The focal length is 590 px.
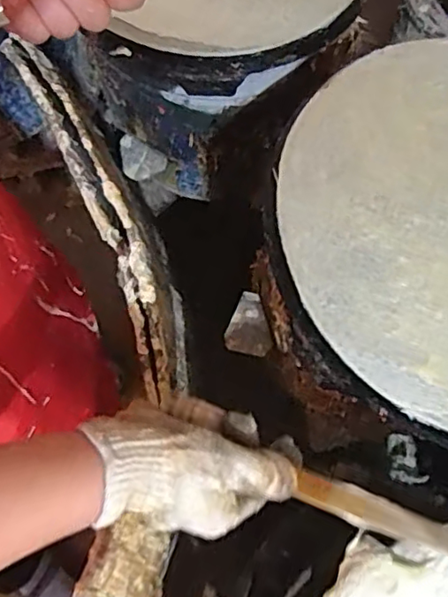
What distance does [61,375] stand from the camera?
2.173 feet

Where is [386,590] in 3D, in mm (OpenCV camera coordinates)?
(113, 188, 460)

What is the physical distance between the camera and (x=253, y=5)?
566 mm

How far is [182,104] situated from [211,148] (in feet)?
0.375

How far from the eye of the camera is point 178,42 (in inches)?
22.02

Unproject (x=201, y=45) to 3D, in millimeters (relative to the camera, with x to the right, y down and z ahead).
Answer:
(-23, -261, 557)

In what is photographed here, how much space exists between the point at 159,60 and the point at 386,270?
0.312 meters

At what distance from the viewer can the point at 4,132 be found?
3.170 feet

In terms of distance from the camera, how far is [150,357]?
1.932ft

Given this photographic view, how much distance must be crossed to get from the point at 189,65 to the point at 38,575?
984 mm

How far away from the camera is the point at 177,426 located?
1.452 feet

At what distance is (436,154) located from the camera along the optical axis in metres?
0.538

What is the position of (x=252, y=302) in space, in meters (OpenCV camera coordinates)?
(0.038, -0.006, 0.796)

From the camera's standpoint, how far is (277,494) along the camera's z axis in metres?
0.460

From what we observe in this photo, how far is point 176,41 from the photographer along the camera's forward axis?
1.835 ft
